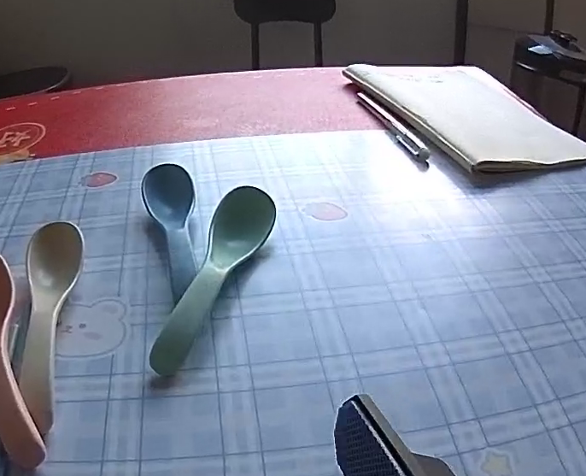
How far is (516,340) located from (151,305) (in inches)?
8.07

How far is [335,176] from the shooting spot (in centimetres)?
41.3

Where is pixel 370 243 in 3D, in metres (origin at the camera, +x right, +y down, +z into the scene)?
(0.050, 0.003, 0.338)

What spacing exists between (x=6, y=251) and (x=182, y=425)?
190 mm

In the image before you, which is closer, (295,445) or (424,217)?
(295,445)

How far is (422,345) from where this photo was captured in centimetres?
26.6

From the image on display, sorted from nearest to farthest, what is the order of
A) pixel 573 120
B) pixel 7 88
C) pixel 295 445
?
pixel 295 445
pixel 7 88
pixel 573 120

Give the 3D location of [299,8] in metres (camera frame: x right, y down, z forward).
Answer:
(0.044, -0.548, 1.203)

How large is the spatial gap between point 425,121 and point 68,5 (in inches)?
41.29

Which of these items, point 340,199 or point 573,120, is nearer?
point 340,199

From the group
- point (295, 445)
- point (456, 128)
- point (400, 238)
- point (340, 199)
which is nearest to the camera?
point (295, 445)

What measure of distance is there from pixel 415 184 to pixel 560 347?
0.596 ft

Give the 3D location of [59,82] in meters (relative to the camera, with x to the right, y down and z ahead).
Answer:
(-0.514, -0.366, 1.086)

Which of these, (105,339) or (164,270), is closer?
(105,339)

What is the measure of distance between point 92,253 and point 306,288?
0.137 meters

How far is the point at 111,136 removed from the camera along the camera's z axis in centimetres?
47.3

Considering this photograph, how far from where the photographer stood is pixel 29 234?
1.097ft

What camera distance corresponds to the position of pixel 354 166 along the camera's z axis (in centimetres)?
43.0

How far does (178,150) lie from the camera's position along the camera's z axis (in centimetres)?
44.8

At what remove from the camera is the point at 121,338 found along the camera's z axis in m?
0.258

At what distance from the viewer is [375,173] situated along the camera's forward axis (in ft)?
1.381

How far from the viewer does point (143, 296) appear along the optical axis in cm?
28.7

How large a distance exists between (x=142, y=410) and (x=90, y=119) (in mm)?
387
